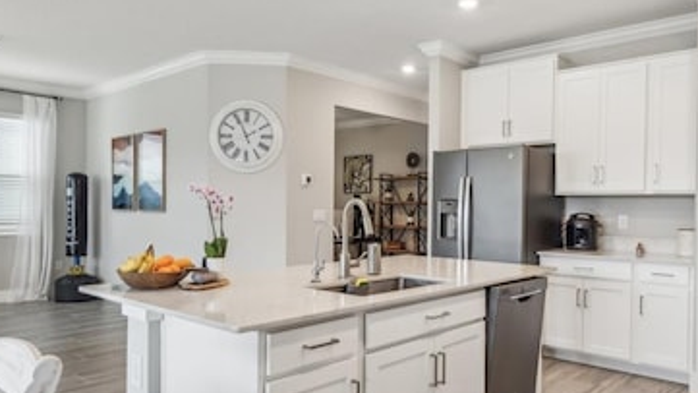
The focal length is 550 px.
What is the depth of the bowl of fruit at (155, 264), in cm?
220.3
